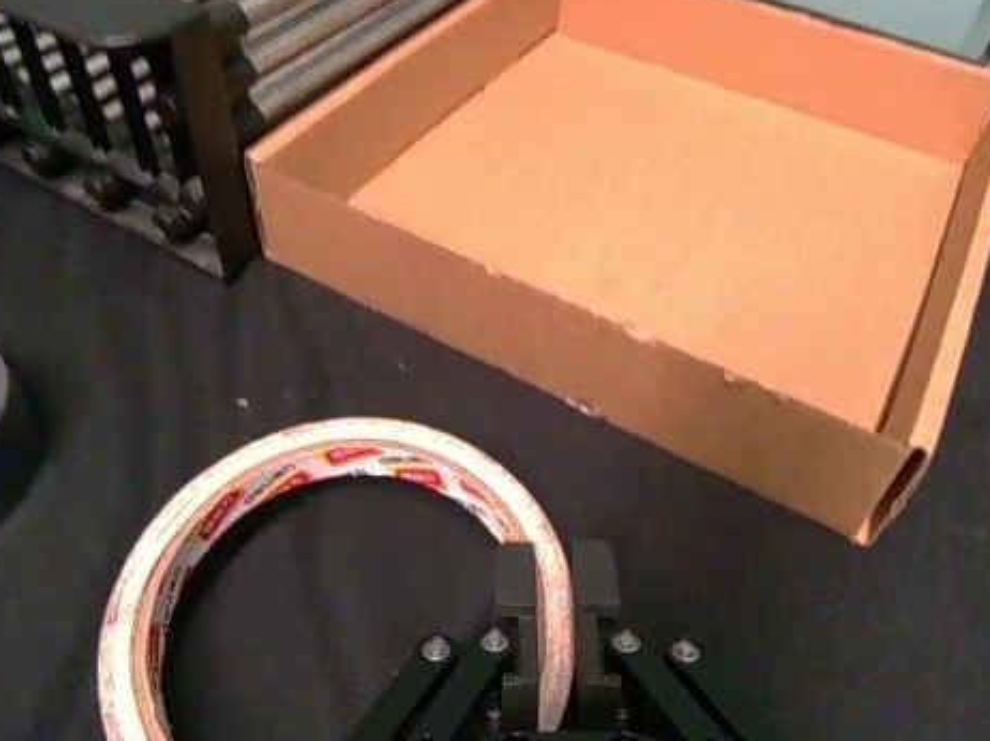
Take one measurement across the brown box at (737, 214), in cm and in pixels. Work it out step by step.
Real size ≈ 20.2 cm
Endpoints: (396, 50), (967, 325)
Apparent size = √((967 - 396)² + (325 - 50)²) = 634 px
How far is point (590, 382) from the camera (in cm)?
22.7
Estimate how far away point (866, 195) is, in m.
0.318
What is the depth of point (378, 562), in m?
0.201
